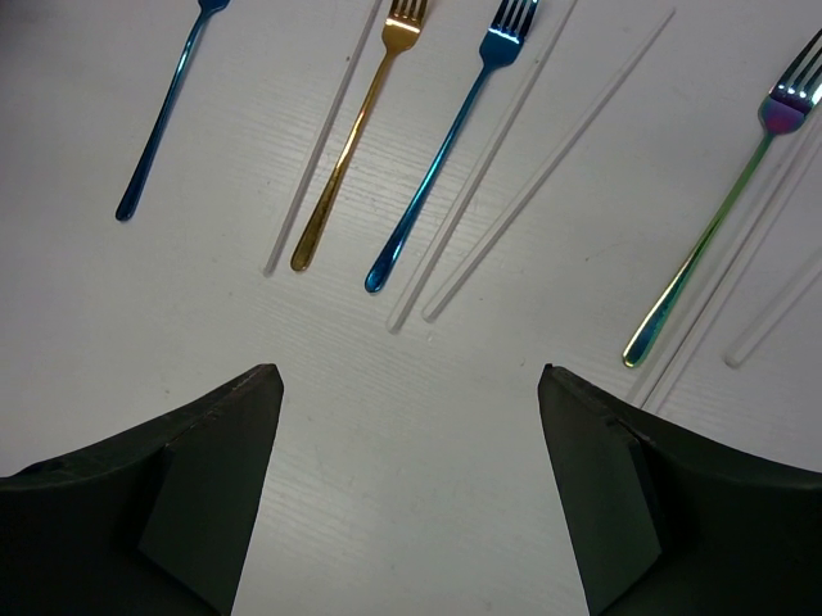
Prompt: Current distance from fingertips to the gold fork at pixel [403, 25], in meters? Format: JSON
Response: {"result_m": 0.259}

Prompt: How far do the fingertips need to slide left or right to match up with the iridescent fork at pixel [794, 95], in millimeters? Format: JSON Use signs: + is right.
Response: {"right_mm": 208}

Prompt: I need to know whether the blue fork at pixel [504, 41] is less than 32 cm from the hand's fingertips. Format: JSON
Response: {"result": true}

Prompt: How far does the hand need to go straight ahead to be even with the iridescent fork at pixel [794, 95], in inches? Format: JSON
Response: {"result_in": 7.2}

